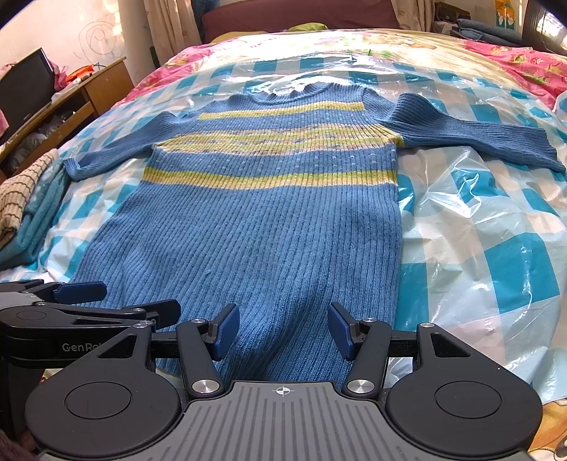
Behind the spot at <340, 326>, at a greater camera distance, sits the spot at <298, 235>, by 110 mm.
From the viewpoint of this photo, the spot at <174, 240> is 247 mm away.
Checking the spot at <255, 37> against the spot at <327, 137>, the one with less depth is the spot at <327, 137>.
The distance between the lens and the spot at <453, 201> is 215 mm.
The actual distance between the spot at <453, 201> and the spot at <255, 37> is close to 1166 mm.
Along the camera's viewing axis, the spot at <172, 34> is 1612 mm out.
